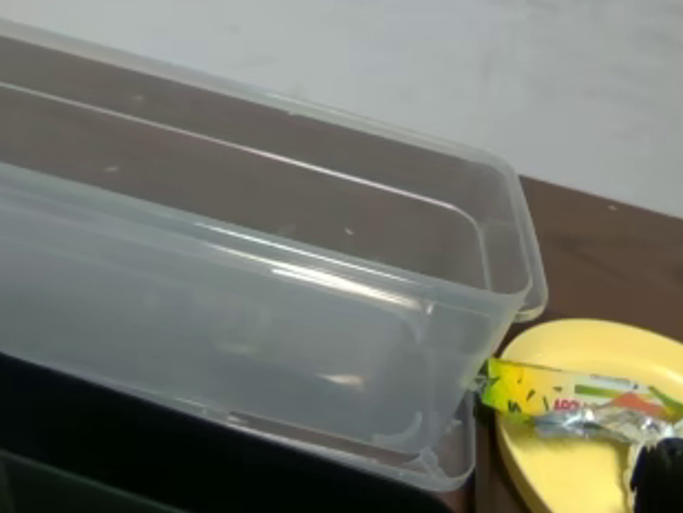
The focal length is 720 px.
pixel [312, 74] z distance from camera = 23.0 in
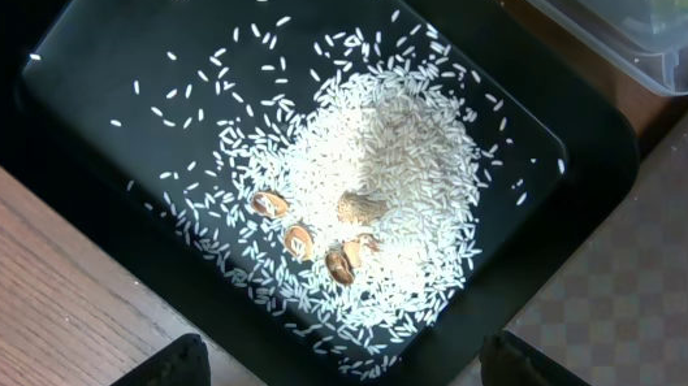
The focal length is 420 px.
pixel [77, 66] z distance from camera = 8.5 in
